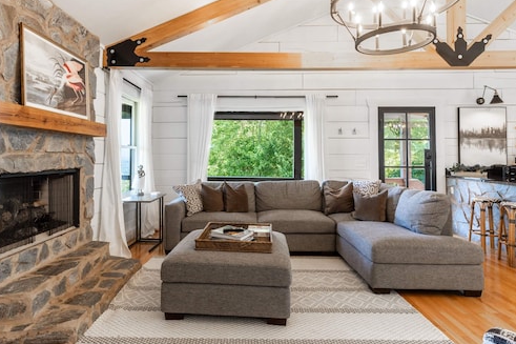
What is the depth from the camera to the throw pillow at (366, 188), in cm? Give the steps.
Opposite edges: (353, 188), (380, 187)
Real span across the line of sight ≈ 34.9 cm
Span in the image = sqrt((380 - 353)^2 + (188 - 187)^2) = 27 px
Focal length ≈ 330 px
Distance = focal length * real span / span in the image = 330 * 34.9 / 27 = 426.6 cm
